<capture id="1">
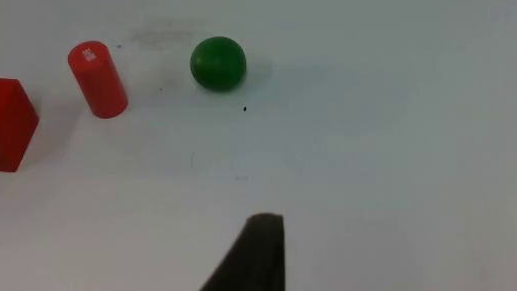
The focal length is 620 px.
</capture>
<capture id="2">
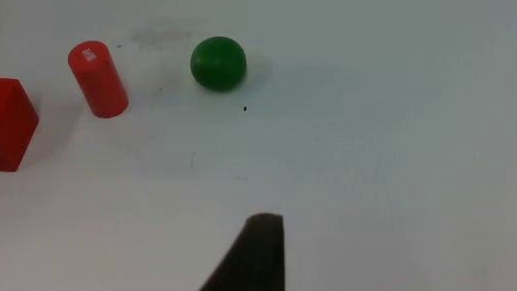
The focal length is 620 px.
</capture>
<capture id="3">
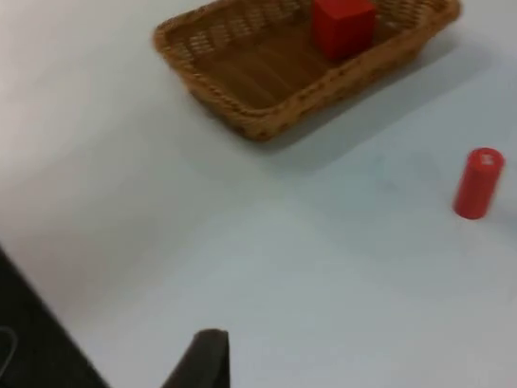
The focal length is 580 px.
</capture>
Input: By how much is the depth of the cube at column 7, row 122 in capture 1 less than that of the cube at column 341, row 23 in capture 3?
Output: 17.1 cm.
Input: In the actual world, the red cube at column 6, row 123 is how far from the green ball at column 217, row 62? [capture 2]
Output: 15.2 cm.
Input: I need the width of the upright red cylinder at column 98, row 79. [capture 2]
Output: 2.7 cm.
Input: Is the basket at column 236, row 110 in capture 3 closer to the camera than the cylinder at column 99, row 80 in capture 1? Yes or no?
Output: No.
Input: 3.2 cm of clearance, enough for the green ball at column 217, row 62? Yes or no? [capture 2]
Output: No.
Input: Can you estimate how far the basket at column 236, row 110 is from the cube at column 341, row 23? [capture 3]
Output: 16.8 cm.
